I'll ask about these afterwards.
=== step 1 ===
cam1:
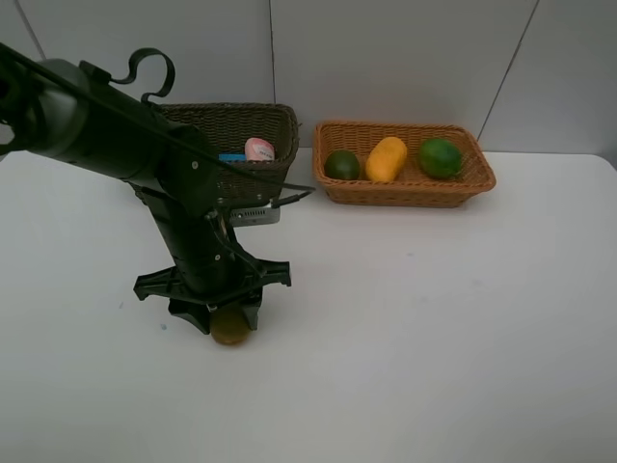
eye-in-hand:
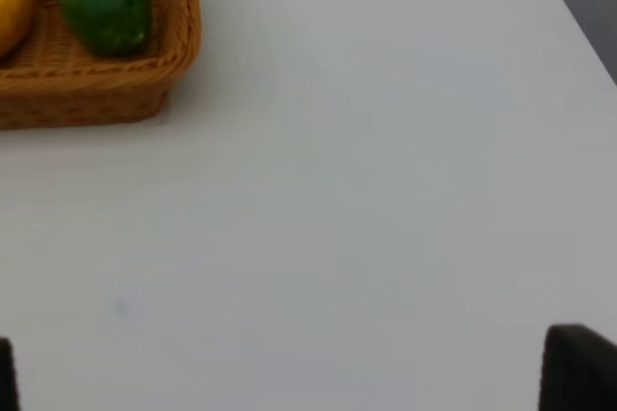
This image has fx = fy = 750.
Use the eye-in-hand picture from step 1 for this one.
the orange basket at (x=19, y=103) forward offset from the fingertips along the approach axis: 39.6 cm.
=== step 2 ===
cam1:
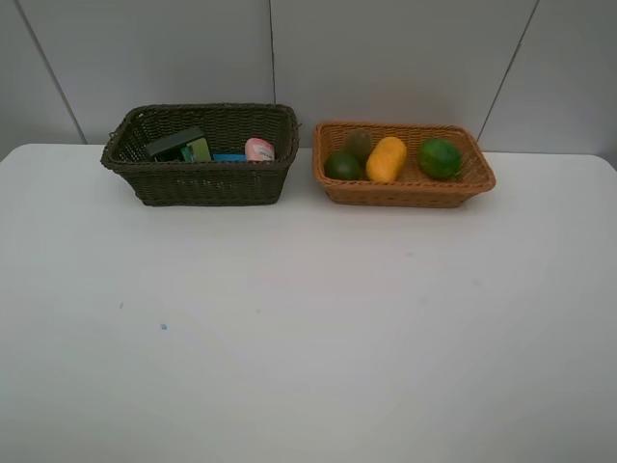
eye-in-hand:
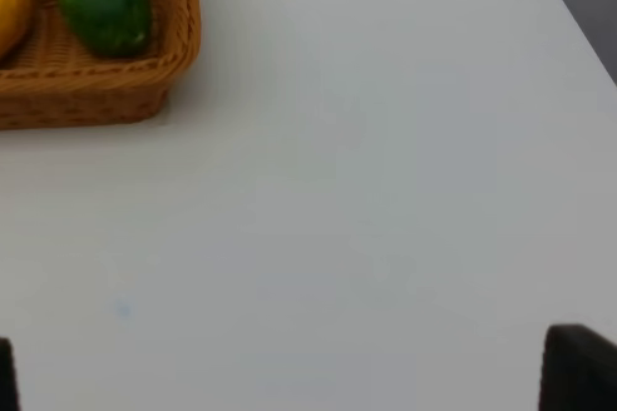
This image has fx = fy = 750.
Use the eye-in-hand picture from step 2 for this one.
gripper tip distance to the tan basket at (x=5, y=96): 42.0 cm.
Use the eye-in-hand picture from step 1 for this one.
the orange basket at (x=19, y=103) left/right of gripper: Left.
